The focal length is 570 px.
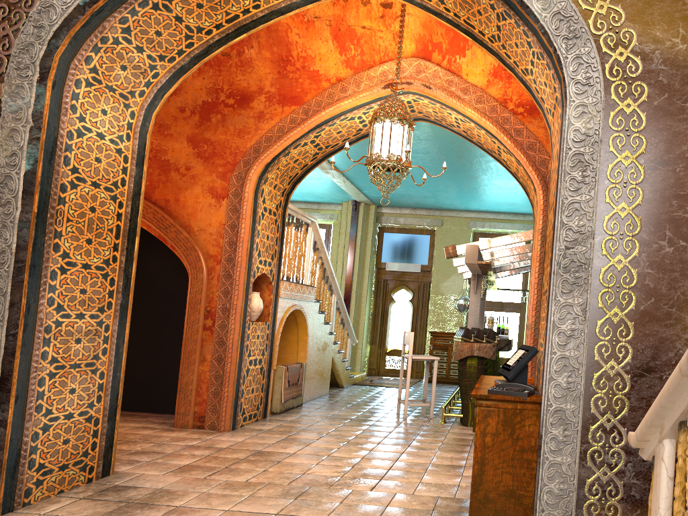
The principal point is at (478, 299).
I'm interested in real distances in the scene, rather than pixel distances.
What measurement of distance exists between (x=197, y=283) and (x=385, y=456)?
327 cm

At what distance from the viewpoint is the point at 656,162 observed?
3.76m

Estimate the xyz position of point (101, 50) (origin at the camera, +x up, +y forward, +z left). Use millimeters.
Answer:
(1859, 4274, 2877)

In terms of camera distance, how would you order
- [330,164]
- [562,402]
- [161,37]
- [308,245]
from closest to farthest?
[562,402] → [161,37] → [308,245] → [330,164]

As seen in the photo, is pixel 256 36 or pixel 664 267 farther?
pixel 256 36

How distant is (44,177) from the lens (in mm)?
4003

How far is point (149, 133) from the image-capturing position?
509 cm

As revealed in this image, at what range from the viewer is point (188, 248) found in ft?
23.4

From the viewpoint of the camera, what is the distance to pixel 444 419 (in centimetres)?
860

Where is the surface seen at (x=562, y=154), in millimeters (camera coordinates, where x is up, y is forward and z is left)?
(953, 3782, -513)

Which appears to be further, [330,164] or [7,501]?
[330,164]

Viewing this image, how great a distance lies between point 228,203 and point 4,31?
324 centimetres

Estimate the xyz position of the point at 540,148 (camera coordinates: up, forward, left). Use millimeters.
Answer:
(1848, 7009, -685)

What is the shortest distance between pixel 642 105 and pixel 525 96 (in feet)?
11.6

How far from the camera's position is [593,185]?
367 cm

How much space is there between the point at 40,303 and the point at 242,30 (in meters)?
2.76

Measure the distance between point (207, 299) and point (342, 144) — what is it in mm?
2794

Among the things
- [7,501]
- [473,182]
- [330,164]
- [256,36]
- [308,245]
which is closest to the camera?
[7,501]

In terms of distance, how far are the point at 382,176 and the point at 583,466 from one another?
3.76 meters

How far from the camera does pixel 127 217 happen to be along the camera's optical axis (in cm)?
490

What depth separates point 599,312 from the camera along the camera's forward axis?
3724 mm

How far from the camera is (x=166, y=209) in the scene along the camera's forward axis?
7.21 m

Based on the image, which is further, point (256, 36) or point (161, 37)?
point (256, 36)
